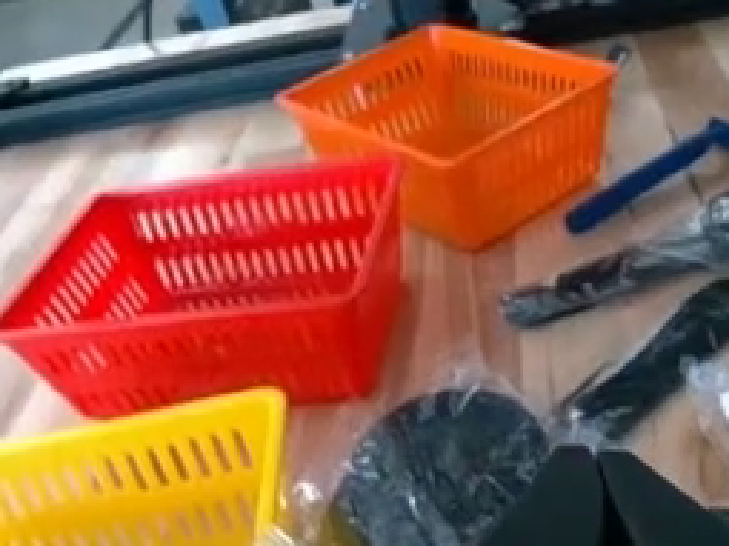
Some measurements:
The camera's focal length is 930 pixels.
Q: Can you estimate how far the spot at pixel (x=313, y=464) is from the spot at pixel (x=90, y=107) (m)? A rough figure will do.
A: It comes to 0.45 m.
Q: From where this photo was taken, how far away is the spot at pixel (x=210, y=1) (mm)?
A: About 1797 mm.
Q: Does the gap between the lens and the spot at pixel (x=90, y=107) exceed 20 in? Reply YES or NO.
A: YES
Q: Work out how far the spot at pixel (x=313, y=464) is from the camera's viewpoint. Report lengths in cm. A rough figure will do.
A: 35 cm from the camera.
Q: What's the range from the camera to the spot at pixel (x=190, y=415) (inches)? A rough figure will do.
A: Roughly 12 in.
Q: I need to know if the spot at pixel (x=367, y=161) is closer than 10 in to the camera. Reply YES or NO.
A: NO
